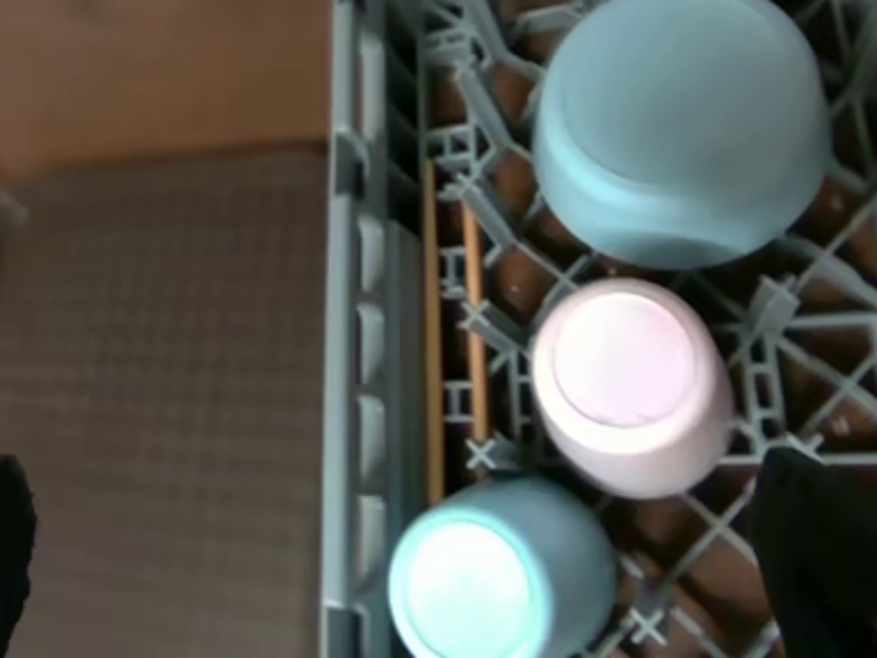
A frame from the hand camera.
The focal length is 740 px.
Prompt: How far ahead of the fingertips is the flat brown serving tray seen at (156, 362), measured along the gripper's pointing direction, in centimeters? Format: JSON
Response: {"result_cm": 30}

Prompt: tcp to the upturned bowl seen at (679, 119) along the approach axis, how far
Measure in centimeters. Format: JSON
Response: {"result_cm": 19}

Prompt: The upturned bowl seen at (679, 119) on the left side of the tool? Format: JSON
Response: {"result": false}

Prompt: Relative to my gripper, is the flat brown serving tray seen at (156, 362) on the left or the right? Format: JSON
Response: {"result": "left"}

